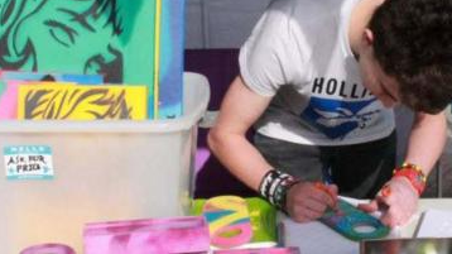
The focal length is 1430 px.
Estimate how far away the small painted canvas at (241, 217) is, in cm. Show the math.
Opposite edges: (191, 214), (276, 211)
True span ≈ 18.2 cm
Span in pixels = √((276 − 191)² + (214 − 211)²) = 85 px
Distance = focal length × true span / span in pixels = 1430 × 18.2 / 85 = 306.2 cm
